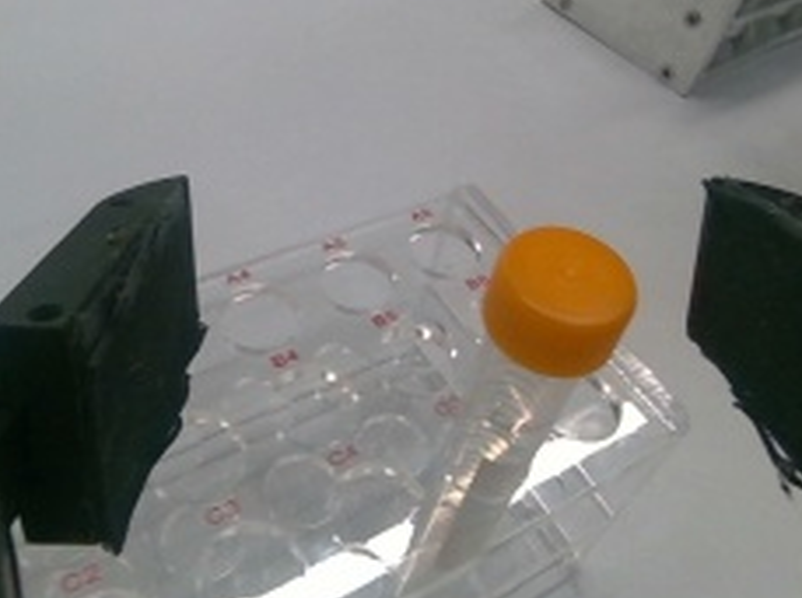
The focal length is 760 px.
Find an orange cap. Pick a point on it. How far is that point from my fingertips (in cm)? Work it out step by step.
Where the fingertips would meet: pixel (434, 230), depth ≈ 11.2 cm
Orange cap: pixel (562, 292), depth ≈ 10.7 cm
Forward = object depth − fingertip depth = 10.7 − 11.2 = -0.5 cm
Right of the fingertips ≈ 1.8 cm
Down from the fingertips ≈ 0.9 cm
Total distance = √(forward² + right² + down²) = √((-0.5)² + 1.8² + 0.9²) = 2.1 cm
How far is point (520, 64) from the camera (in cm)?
37.7
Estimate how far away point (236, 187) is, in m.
0.29
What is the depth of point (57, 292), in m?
0.07
